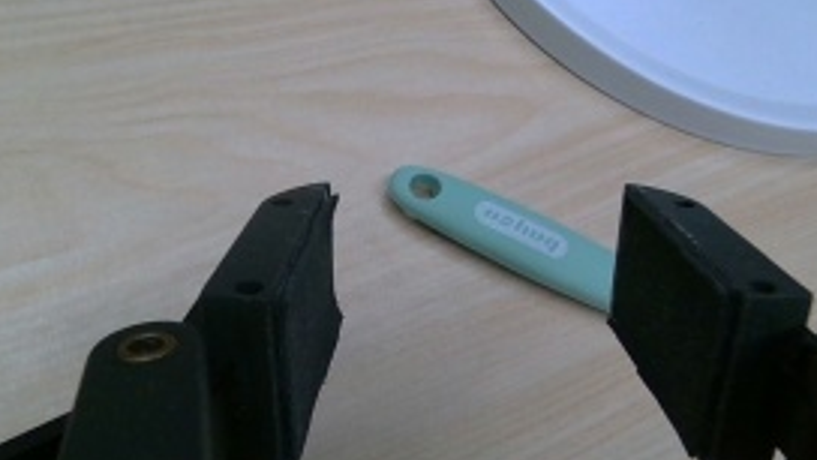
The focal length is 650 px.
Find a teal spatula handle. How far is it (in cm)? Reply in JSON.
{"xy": [473, 214], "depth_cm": 15.8}
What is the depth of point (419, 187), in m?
0.16
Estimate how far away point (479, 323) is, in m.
0.15
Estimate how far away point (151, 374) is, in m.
0.07
